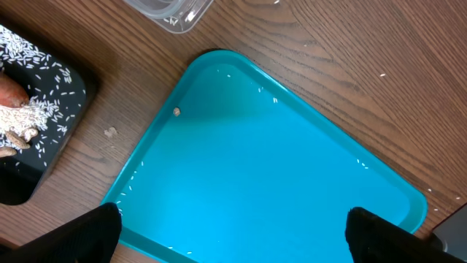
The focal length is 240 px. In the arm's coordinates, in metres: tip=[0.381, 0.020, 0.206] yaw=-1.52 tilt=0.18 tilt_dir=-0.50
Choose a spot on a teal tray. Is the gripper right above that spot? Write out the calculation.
Teal tray: pixel (244, 180)
Where the gripper would land: (217, 109)
Error right in the picture: about 0.035 m
Error up in the picture: about -0.099 m
Picture right, in the arm's axes = (cos(yaw), sin(yaw)) = (cos(-1.52), sin(-1.52)) = (0.051, -0.999)
Picture up, in the arm's axes = (-sin(yaw), cos(yaw)) = (0.999, 0.051)
Move = error right * picture right + error up * picture up = 0.035 * (0.051, -0.999) + (-0.099) * (0.999, 0.051) = (-0.097, -0.040) m
Goal = tip + move = (0.381, 0.020) + (-0.097, -0.040) = (0.284, -0.020) m
Distance to move = sqrt((-0.097)^2 + (-0.040)^2) = 0.105 m
Lined up (within 0.02 m)? 0.105 >= 0.02, so no
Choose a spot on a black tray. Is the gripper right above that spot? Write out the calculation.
Black tray: pixel (25, 169)
Where the gripper would land: (217, 109)
Error right in the picture: about -0.246 m
Error up in the picture: about -0.074 m
Picture right, in the arm's axes = (cos(yaw), sin(yaw)) = (cos(-1.52), sin(-1.52)) = (0.051, -0.999)
Picture up, in the arm's axes = (-sin(yaw), cos(yaw)) = (0.999, 0.051)
Move = error right * picture right + error up * picture up = -0.246 * (0.051, -0.999) + (-0.074) * (0.999, 0.051) = (-0.086, 0.242) m
Goal = tip + move = (0.381, 0.020) + (-0.086, 0.242) = (0.295, 0.262) m
Distance to move = sqrt((-0.086)^2 + 0.242^2) = 0.257 m
Lined up (within 0.02 m)? 0.257 >= 0.02, so no
